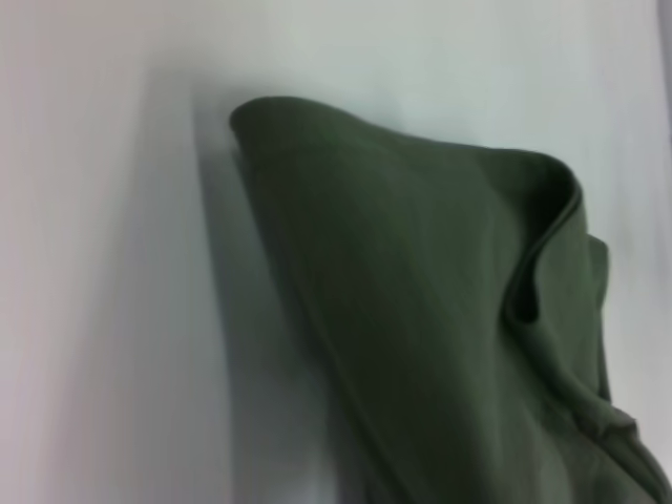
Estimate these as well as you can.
Which one's further back, point x=528, y=70 or point x=80, y=349?
Point x=528, y=70
Out of point x=629, y=176 and point x=216, y=176, which is closer in?
Point x=216, y=176
When you look at this photo, can you tell me which of the two, point x=666, y=217 or point x=618, y=229, is positioned farther away from the camera that took it?
Point x=666, y=217
How far back from the lens is point x=597, y=50? In m, please.
0.543 meters
